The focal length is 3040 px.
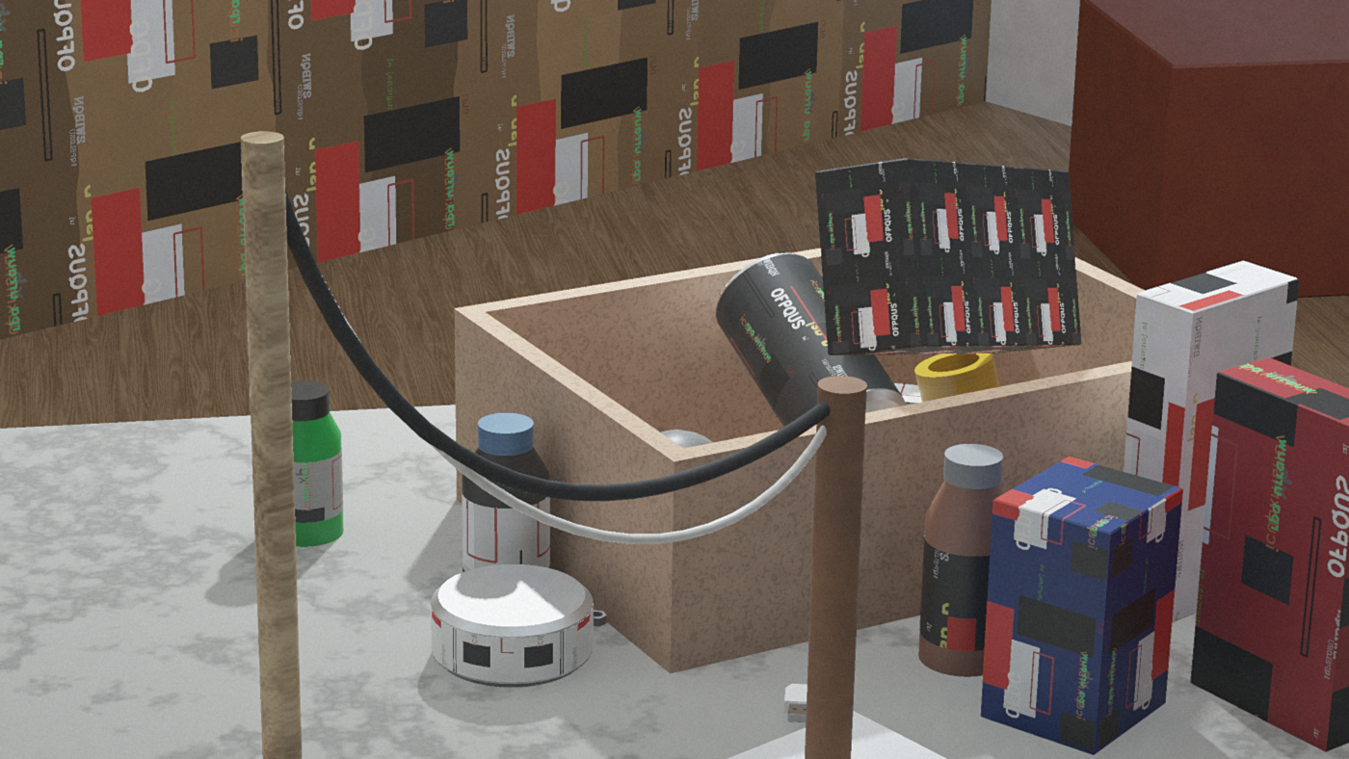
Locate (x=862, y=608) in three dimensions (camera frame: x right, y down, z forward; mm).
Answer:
(102, 123, 1640)

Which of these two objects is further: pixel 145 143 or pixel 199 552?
pixel 145 143

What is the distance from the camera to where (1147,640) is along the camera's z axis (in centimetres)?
153.0

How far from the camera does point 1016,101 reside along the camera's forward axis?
208.01 inches

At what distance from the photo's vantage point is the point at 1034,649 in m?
1.516

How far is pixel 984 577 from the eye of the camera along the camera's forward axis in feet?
5.159

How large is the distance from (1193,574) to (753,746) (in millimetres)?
292

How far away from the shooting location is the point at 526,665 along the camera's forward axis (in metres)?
1.564

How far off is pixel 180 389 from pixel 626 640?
7.941ft

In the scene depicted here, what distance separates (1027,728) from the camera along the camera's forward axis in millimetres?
1532

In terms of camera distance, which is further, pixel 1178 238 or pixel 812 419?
pixel 1178 238

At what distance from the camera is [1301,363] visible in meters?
4.126

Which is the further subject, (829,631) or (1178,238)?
(1178,238)

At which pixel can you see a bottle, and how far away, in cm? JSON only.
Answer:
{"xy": [316, 466], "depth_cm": 171.7}

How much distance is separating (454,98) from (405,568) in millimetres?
2884

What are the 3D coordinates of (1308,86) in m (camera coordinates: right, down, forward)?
(0.887, -0.411, 4.261)

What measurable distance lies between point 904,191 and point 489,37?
9.634 feet

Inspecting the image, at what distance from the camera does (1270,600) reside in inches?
60.18
